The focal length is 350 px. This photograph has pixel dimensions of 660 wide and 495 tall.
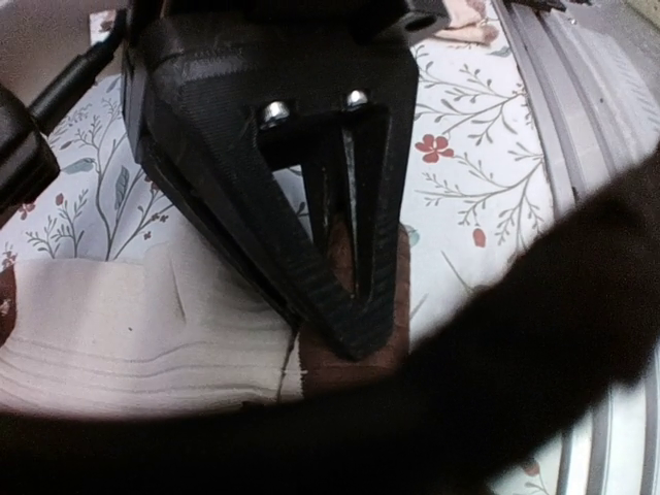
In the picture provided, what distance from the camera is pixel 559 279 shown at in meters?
0.117

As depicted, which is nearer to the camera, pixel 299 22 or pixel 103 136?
pixel 299 22

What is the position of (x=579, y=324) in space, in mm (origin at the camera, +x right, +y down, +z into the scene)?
(95, 31, 107)

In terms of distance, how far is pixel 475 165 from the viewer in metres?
0.147

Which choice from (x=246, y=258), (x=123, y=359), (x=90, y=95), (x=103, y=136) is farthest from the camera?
(x=90, y=95)

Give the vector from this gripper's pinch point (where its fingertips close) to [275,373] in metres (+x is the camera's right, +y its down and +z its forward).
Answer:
(-0.016, -0.011, 0.009)

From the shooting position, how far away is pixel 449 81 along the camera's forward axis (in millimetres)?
179

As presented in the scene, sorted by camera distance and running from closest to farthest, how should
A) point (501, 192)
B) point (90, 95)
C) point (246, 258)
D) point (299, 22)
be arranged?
point (299, 22) → point (246, 258) → point (501, 192) → point (90, 95)

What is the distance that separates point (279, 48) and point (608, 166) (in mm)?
181

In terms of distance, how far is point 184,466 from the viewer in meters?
0.090

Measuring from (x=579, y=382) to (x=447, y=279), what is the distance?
65 millimetres

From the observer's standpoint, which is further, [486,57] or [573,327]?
[486,57]

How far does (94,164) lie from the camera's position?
0.542 ft

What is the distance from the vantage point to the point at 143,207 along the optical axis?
0.481ft

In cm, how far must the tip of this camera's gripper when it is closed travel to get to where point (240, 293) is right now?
5.2

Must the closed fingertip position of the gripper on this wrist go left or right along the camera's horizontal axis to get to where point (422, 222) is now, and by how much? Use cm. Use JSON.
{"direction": "right", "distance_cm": 3.7}

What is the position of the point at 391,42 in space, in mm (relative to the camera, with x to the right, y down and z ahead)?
(16, -48, 75)

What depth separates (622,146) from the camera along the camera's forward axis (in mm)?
151

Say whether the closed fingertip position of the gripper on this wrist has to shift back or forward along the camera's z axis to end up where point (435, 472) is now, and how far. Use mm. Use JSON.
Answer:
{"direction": "back", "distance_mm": 34}

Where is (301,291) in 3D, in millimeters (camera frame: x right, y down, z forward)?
(-5, 11, 76)

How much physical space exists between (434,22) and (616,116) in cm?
19.2

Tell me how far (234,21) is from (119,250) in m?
0.118

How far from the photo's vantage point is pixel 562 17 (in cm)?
23.4

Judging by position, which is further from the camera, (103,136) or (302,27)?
(103,136)

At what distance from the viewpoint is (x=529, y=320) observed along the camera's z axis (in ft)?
0.363

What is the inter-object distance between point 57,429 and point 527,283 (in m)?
0.191
